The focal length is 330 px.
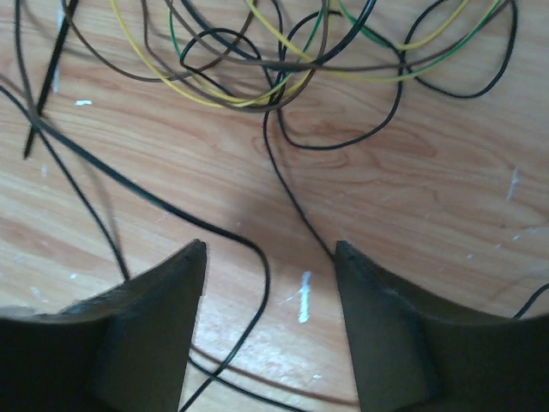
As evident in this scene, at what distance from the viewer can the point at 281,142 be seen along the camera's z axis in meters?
0.159

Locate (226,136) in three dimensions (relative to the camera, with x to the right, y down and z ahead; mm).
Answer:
(-23, -33, 165)

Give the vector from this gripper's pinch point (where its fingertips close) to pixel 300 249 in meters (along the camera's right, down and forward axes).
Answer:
(0.020, 0.002, 0.012)

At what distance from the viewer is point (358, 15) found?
14.7 centimetres

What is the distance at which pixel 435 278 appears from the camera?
0.149 m

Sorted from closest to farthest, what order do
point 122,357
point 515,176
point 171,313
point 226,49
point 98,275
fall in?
1. point 122,357
2. point 171,313
3. point 515,176
4. point 226,49
5. point 98,275

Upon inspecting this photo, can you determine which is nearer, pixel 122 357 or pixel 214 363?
pixel 122 357

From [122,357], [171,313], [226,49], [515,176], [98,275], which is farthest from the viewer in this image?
[98,275]

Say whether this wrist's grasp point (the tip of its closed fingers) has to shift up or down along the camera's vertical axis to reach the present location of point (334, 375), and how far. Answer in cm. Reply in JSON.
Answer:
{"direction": "down", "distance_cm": 6.4}

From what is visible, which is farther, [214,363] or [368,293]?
[214,363]

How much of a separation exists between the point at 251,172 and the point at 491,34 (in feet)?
0.387

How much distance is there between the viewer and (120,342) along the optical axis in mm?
62

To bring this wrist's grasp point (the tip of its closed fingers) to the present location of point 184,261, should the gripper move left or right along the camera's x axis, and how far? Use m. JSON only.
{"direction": "left", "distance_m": 0.023}

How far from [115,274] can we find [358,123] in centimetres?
15.1

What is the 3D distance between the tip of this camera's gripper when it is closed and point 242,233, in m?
0.020

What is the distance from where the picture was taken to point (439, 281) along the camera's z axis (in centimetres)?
14.9

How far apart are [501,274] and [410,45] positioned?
107 millimetres

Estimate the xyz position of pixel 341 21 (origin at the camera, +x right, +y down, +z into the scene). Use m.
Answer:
(0.031, -0.082, 0.149)

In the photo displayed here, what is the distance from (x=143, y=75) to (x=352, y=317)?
0.501ft

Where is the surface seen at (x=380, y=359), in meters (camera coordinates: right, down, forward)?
(0.027, 0.039, 0.083)

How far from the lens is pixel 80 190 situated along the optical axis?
18.1 cm

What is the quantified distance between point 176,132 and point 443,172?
5.07 inches

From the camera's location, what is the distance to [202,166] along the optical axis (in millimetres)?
169

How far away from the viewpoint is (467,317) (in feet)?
0.218

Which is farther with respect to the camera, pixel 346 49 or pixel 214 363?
pixel 214 363

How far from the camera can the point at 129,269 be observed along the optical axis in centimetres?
18.2

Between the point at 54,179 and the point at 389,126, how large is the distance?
18.2 centimetres
